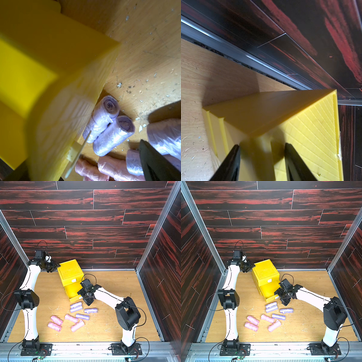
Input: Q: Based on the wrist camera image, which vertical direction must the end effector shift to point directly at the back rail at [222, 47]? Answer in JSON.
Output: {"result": "up"}
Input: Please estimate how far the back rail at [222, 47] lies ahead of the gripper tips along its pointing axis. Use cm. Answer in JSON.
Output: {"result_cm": 25.8}
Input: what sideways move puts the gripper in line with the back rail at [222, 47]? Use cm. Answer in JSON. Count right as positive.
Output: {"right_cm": -11.3}
